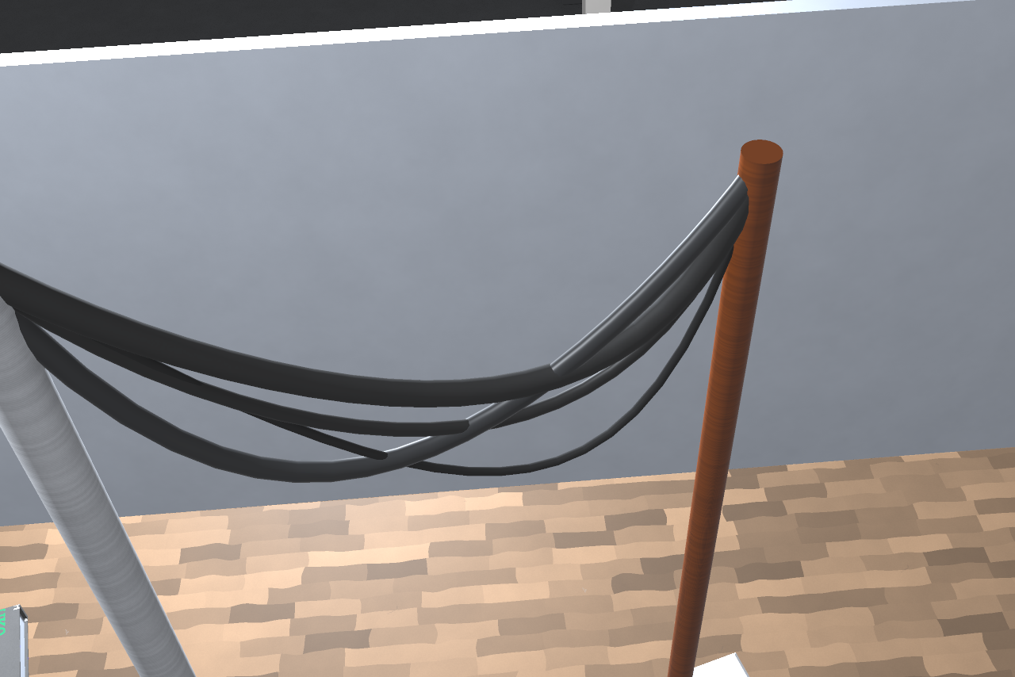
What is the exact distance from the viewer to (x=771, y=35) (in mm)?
885

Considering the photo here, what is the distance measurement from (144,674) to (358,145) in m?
0.61

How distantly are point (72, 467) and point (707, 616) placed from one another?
0.47 meters

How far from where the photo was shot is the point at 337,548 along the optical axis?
736 millimetres

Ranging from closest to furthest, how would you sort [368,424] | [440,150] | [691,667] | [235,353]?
[235,353] → [368,424] → [691,667] → [440,150]

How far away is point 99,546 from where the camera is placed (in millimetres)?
338

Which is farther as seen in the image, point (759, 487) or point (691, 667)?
point (759, 487)

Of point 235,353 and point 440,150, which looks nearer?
point 235,353

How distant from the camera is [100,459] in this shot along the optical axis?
1196 millimetres

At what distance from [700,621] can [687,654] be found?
2.8 cm

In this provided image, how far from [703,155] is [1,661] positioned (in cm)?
67.3

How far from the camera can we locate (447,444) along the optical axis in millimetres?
371

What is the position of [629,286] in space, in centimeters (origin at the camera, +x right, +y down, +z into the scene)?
(12.0, -5.1, 107.0)

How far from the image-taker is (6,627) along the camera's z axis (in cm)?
68.4

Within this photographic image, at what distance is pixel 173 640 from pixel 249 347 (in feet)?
2.37

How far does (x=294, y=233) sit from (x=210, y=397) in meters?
0.69

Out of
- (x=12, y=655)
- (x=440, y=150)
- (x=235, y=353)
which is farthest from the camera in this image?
(x=440, y=150)

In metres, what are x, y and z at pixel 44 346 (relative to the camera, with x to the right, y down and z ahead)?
(-0.122, 0.002, 0.287)

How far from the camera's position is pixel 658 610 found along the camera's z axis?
0.69 metres

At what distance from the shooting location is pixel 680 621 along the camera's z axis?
0.52m

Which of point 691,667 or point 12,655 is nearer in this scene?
point 691,667

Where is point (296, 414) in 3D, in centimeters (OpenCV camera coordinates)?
(-6.6, 2.4, 33.9)

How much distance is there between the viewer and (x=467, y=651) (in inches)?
26.71
